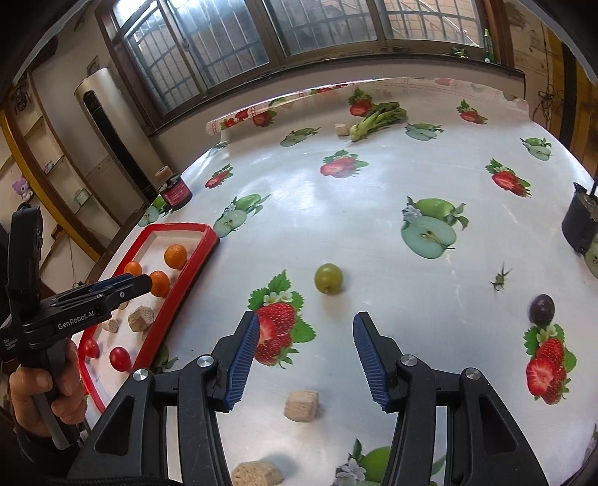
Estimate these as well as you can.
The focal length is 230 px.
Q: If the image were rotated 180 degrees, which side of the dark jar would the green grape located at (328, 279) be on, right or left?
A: left
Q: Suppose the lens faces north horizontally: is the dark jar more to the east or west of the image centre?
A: west
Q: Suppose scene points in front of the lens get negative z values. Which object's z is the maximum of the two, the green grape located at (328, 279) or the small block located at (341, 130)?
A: the green grape
